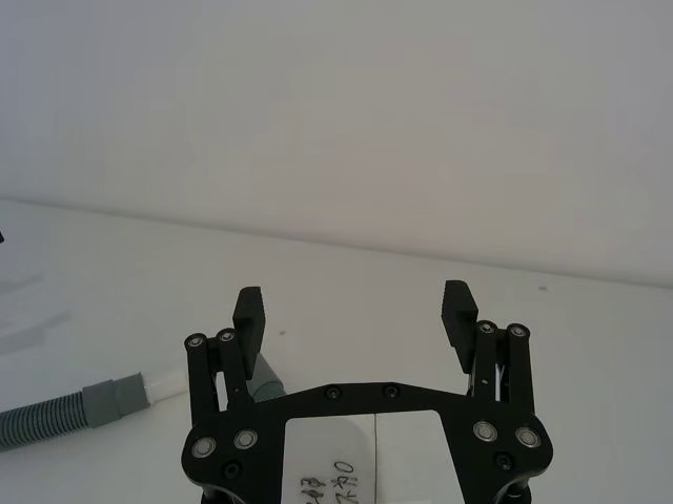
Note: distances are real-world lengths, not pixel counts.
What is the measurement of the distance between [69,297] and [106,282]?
0.032 metres

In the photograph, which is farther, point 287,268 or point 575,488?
point 287,268

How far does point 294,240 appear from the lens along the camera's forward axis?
0.453m

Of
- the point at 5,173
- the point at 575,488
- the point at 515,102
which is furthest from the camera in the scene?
the point at 5,173

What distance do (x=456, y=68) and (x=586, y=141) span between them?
13.0 centimetres

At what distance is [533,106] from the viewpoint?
1.126 ft

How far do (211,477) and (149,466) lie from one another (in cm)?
18.6

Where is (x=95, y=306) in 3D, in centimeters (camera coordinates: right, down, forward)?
(-21.1, 4.7, 35.6)

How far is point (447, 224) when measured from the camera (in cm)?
42.6

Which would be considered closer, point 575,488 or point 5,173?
point 575,488

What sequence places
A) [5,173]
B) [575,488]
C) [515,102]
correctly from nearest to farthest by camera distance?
[575,488]
[515,102]
[5,173]

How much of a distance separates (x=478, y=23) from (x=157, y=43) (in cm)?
28.0

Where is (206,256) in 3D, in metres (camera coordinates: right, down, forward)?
(-0.135, 0.005, 0.424)

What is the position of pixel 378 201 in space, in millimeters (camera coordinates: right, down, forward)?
(41, -52, 426)

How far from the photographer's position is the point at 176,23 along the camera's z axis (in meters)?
0.360

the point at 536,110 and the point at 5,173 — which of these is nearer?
the point at 536,110

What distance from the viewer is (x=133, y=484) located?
0.775 feet

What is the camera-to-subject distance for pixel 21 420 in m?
0.247

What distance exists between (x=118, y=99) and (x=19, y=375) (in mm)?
272

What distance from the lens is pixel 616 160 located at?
14.08 inches

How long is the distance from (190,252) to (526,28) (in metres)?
0.359

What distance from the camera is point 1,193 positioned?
1.691 ft

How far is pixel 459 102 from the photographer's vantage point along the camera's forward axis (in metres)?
0.353
